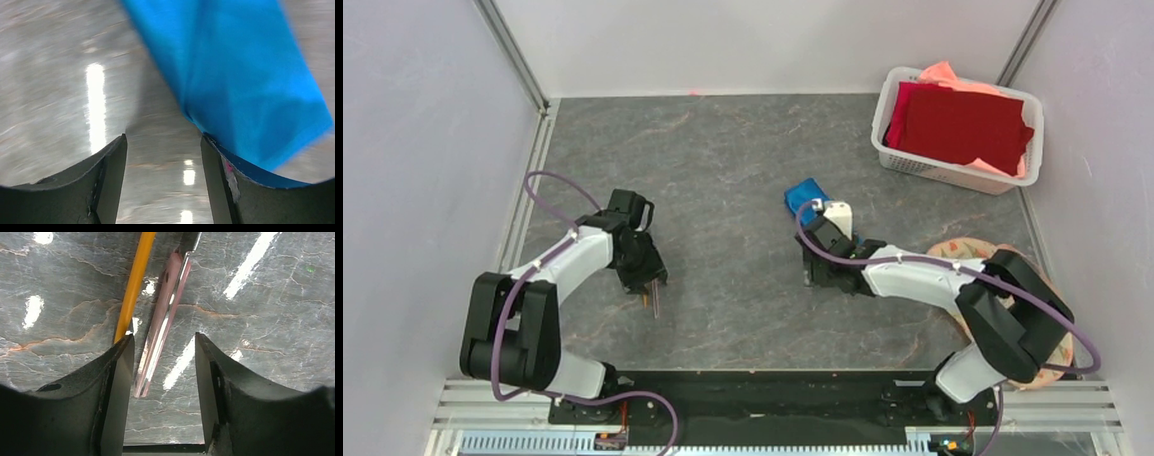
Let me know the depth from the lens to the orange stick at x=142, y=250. 4.4 in
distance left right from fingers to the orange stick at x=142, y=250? Left 0.4 in
